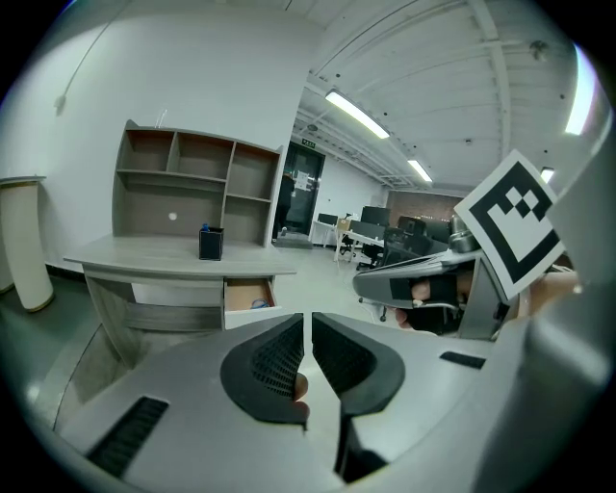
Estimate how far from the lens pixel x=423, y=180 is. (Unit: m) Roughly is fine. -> 3.7
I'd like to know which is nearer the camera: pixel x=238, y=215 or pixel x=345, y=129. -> pixel x=238, y=215
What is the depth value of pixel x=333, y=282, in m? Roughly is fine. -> 2.2
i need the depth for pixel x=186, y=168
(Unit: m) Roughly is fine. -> 0.6
